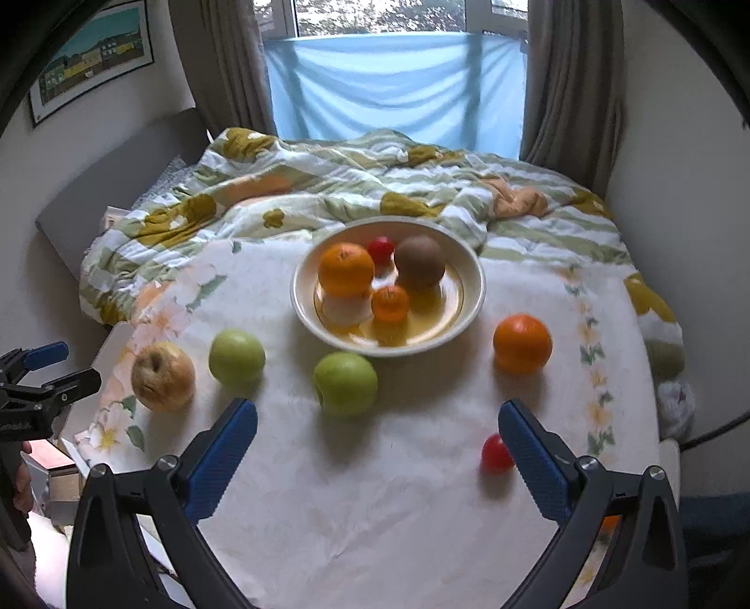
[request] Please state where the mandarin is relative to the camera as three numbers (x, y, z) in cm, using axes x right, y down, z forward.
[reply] (1.3, -1.6, 26.4)
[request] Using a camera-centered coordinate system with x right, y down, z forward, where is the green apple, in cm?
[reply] (-2.2, 4.6, 20.6)
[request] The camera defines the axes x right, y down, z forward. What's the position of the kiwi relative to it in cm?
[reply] (4.4, -5.9, 28.8)
